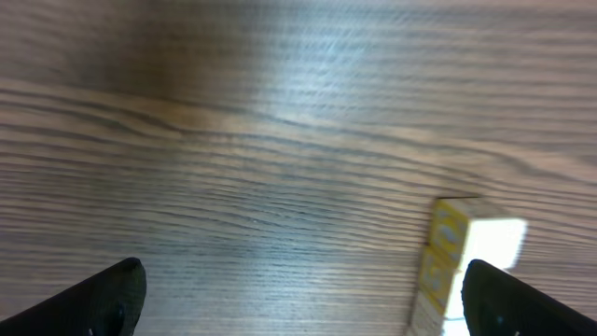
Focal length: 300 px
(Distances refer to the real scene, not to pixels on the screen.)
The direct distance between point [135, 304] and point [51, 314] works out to 1.2 in.
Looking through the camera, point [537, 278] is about 8.1 in away.
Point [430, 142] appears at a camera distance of 6.4 in.
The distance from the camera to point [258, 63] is 5.4 in.
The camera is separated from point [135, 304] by 3.5 in.
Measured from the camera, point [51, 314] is 2.4 in away.
